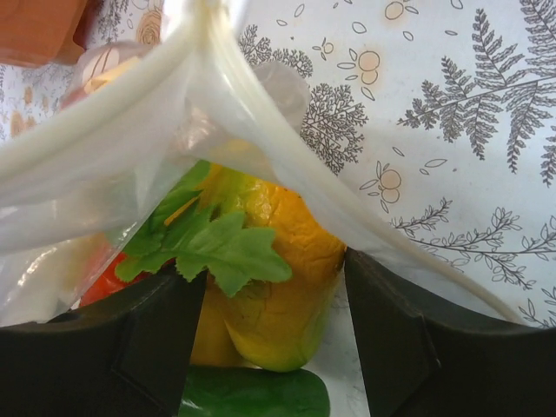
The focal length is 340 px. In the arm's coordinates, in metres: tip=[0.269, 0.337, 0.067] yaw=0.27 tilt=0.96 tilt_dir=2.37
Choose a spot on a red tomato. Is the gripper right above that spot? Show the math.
Red tomato: at (99, 287)
Where the gripper would land: (275, 256)
Gap right in the image ≈ -0.047 m
Gap up in the image ≈ -0.010 m
Image right, in the arm's axes = (cos(yaw), sin(yaw)) = (cos(0.27), sin(0.27)) = (0.964, 0.267)
Image up, in the arm's axes = (-sin(yaw), cos(yaw)) = (-0.267, 0.964)
Move = gap right × image right + gap up × image up = -0.047 × (0.964, 0.267) + (-0.010) × (-0.267, 0.964) = (-0.043, -0.022) m
New position = tip + move = (0.269, 0.337) + (-0.043, -0.022) = (0.226, 0.315) m
Distance to move = √((-0.043)² + (-0.022)²) = 0.048 m
Lined up (within 0.02 m)? 0.048 ≥ 0.02, so no
